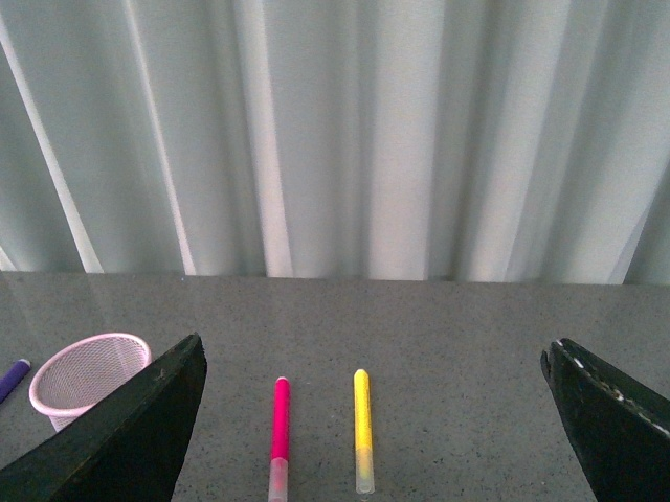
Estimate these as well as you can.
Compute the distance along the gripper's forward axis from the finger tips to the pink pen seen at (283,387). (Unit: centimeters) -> The pink pen seen at (283,387) lies ahead of the gripper tips, along the gripper axis, by 24 centimeters.
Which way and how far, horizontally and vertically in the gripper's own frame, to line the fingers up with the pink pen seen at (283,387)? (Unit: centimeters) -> The sideways and vertical offset from the gripper's axis to the pink pen seen at (283,387) is 6 centimeters to the left and 28 centimeters down.
